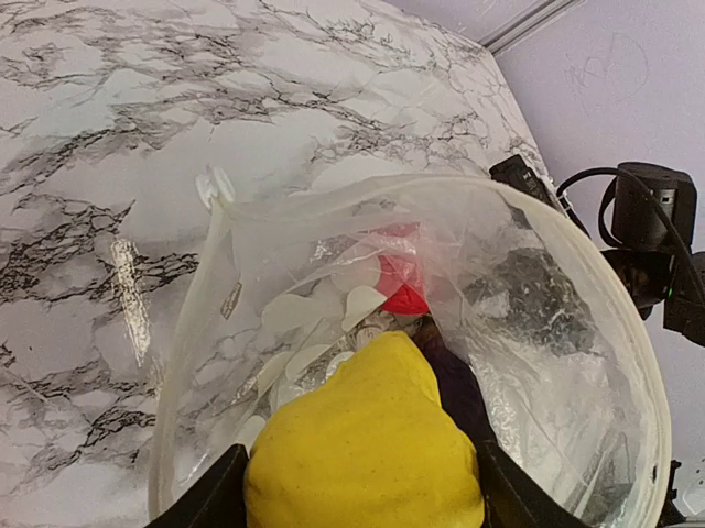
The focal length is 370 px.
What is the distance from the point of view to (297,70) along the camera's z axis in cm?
28.3

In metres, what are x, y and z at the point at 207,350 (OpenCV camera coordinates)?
(-0.084, 0.043, 0.190)

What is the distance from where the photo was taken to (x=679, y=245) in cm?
20.9

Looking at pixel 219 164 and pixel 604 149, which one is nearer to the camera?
pixel 219 164

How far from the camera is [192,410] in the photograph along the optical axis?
0.577 ft

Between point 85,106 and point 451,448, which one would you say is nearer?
point 451,448

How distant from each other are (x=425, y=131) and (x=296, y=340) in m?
0.261

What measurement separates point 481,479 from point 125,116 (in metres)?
0.258

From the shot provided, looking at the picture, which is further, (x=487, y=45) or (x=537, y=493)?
(x=487, y=45)

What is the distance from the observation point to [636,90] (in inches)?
16.92

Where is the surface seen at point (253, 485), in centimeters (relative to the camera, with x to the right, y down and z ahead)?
(-2.6, 5.3, 7.9)

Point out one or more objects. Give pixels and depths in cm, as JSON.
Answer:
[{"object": "yellow toy fruit", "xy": [366, 438], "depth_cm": 8.2}]

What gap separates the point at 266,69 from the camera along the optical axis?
26.3 cm

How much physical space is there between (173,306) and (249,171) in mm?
103

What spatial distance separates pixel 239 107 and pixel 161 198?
9.3 centimetres

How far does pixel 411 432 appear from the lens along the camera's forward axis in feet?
0.274

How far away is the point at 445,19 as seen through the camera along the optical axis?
493mm

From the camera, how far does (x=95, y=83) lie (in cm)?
17.9
